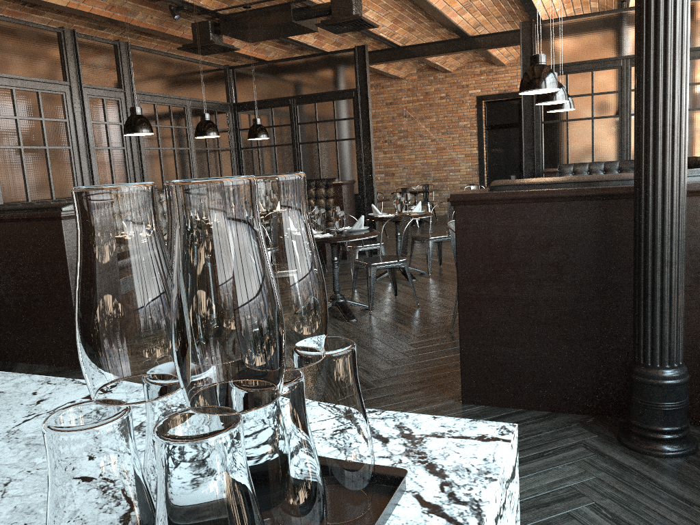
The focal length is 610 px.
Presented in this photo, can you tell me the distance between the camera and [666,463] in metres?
2.57

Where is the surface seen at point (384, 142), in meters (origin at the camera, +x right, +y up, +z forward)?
(0.90, 3.12, 15.76)

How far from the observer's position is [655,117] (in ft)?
8.11

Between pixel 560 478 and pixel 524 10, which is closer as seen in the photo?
pixel 560 478

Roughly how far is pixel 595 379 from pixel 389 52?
9454 millimetres

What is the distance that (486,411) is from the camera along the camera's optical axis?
3.22 meters

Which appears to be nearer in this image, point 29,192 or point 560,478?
point 560,478

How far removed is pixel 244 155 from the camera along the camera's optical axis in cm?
993

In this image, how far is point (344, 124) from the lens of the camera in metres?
9.16

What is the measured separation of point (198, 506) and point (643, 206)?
8.26 ft

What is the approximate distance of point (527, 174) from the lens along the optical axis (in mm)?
8303

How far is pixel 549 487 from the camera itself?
2.44m

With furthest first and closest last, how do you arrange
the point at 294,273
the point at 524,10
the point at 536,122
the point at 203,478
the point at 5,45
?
the point at 524,10, the point at 536,122, the point at 5,45, the point at 294,273, the point at 203,478

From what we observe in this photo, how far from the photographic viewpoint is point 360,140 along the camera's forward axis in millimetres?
9082

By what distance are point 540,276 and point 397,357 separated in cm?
144

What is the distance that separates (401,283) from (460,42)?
19.4 ft

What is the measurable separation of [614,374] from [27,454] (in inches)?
108

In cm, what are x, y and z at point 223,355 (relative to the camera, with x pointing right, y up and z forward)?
(-11, -8, 52)

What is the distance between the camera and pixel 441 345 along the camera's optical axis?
14.6 feet

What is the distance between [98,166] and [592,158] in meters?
6.24

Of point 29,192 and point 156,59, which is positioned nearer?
point 29,192

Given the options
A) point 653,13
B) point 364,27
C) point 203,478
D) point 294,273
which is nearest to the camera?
point 203,478

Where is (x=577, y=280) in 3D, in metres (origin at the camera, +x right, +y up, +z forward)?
(1.13, -0.09, 3.00)
